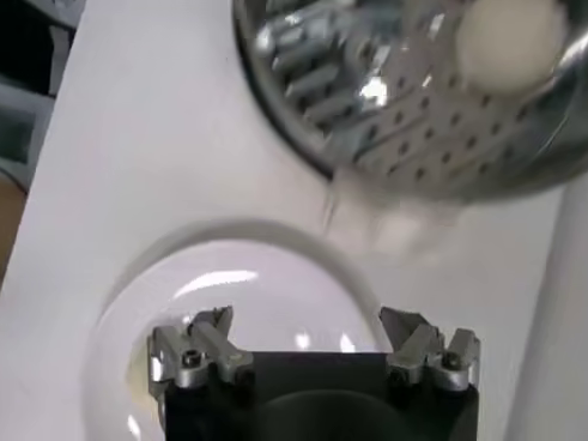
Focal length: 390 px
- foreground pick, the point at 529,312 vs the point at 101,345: point at 101,345
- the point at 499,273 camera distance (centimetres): 47
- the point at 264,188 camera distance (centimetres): 44
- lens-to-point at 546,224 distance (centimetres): 48
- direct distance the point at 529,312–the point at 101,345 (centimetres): 49
